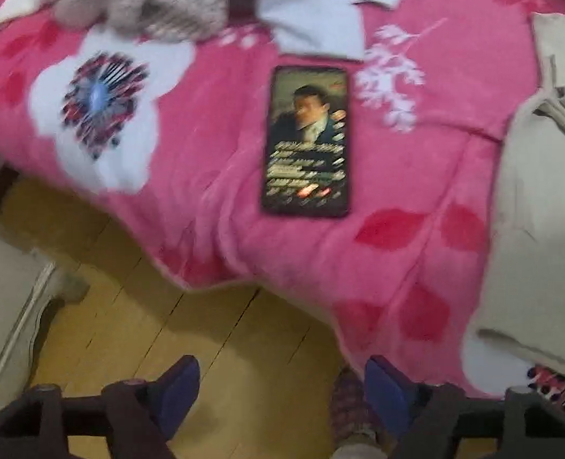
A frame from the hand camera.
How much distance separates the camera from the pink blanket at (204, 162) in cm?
34.7 cm
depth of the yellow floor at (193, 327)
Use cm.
80.9 cm
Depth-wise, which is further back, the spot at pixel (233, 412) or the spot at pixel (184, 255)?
the spot at pixel (233, 412)
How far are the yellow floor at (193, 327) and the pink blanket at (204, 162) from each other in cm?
54.3 cm
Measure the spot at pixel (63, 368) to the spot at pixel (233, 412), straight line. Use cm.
40.3 cm
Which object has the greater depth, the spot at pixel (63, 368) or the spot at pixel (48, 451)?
the spot at pixel (63, 368)
